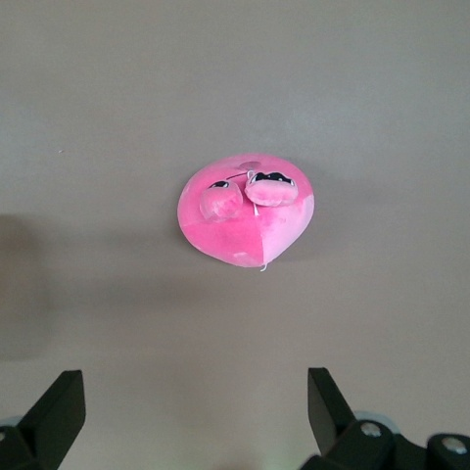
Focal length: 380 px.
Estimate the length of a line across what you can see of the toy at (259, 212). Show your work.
Real span ≈ 17.1 cm
Opposite edges: (186, 183), (303, 230)
Span in the image = sqrt((303 - 186)^2 + (230 - 183)^2) = 126 px
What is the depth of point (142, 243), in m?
0.611
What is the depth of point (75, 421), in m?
0.140
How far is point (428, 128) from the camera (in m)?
0.559
